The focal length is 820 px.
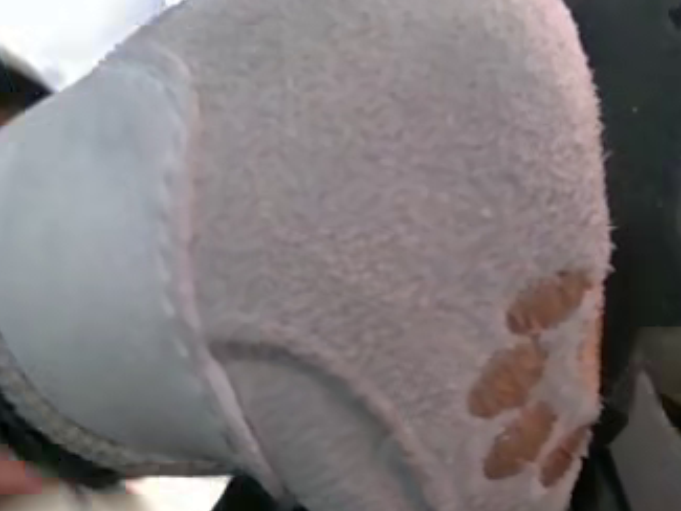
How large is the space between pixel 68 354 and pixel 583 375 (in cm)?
3.9

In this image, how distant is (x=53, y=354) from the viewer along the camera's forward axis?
6.5 centimetres

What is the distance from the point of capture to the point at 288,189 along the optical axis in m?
0.057

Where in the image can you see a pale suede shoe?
(334,181)

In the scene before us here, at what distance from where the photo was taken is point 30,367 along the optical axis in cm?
6.7

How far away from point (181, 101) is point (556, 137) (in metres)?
0.026

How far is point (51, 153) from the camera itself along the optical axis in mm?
67

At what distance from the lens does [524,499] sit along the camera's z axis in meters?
0.060

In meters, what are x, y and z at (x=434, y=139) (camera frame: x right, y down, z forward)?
(0.007, -0.008, 0.057)

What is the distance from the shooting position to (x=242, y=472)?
0.063 metres

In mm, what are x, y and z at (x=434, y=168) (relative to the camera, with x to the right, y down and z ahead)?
(7, -6, 57)

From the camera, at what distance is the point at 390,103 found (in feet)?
0.189

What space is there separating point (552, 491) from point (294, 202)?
0.096 feet

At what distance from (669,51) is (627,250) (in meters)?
0.017

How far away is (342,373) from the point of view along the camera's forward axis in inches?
2.21
